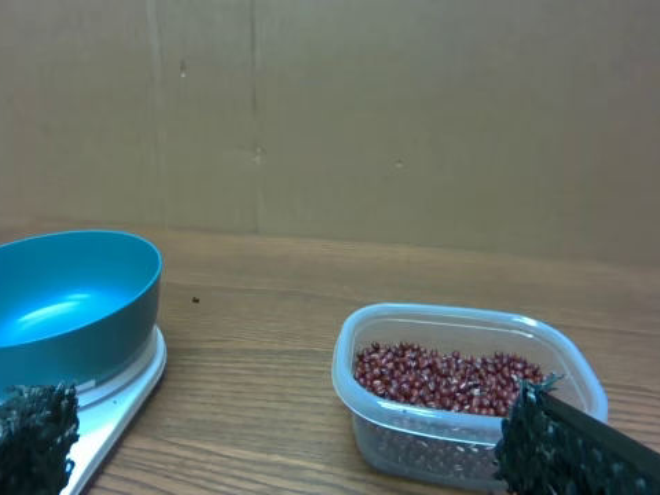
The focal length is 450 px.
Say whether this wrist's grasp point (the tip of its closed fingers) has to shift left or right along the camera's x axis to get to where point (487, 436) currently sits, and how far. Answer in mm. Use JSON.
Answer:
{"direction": "right", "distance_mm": 91}

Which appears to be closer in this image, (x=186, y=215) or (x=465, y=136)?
(x=465, y=136)

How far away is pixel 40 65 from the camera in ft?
1.93

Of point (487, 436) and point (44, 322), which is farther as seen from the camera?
point (44, 322)

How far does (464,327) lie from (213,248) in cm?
37.0

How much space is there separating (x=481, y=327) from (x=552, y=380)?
0.06 m

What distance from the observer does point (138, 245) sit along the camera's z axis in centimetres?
36.7

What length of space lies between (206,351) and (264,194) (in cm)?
28.2

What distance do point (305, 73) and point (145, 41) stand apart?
0.22 meters

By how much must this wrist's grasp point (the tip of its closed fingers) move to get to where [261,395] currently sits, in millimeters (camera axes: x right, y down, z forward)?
(-47, 84, 259)

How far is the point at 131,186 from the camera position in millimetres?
643

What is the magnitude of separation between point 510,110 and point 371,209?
205 millimetres

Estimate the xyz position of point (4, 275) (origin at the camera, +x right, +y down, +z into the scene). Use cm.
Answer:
(-27.1, 2.4, 35.0)

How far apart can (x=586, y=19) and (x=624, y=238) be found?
10.58 inches

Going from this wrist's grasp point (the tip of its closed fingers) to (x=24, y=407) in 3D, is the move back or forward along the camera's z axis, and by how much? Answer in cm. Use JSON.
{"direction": "back", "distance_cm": 2.1}

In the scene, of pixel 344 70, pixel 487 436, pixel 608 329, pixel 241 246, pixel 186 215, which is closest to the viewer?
pixel 487 436

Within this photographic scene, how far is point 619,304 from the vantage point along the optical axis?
1.646 ft

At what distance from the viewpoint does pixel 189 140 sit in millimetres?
607

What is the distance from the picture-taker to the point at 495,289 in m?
0.52

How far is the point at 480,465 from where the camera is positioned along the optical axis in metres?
0.26

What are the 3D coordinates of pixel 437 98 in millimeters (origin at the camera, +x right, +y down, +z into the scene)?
(130, -181, 549)

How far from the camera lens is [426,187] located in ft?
1.95

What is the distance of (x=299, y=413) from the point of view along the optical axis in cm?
33.9

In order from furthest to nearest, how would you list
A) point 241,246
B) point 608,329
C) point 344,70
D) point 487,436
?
point 241,246 → point 344,70 → point 608,329 → point 487,436

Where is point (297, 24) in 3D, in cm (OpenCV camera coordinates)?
(-4.0, -27.0, 53.4)

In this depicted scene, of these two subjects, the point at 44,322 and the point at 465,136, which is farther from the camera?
the point at 465,136

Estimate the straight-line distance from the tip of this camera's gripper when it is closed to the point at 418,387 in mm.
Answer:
227
